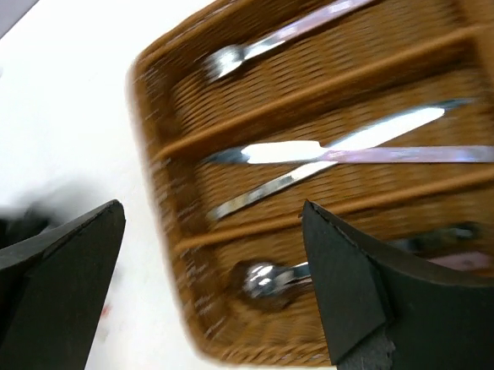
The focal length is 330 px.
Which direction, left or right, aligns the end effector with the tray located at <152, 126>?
Left.
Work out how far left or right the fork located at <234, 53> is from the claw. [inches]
Right by 0.5 in.
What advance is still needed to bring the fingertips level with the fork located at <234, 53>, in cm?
20.3 cm.
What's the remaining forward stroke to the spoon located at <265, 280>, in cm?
3.4 cm.
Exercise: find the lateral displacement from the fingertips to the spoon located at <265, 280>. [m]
Right by 0.042 m.
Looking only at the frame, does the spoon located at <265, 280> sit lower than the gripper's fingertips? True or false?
True.
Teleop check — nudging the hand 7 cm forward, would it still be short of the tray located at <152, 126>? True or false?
True.
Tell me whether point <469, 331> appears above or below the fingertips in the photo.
Below.
